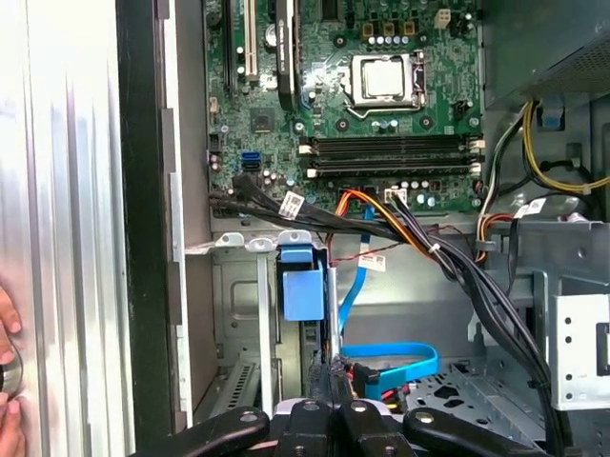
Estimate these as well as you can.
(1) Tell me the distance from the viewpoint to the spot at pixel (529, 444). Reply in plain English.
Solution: Estimated at 22.4 cm.
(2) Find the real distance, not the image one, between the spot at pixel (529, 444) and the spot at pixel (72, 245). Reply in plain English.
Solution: Around 39.6 cm.
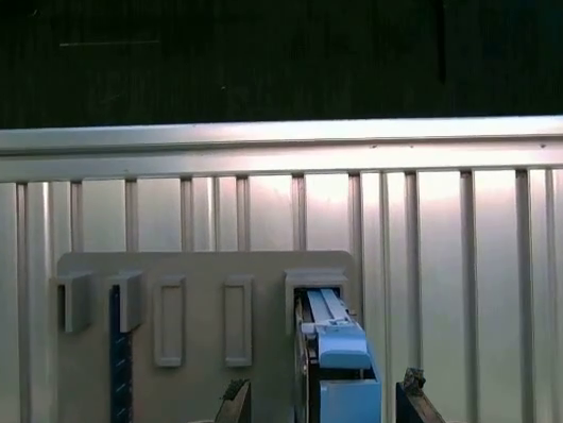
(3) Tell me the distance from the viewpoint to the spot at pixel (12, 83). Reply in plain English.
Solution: Estimated at 114.2 cm.
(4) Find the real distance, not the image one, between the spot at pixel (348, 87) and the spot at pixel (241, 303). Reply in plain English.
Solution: Around 93.5 cm.
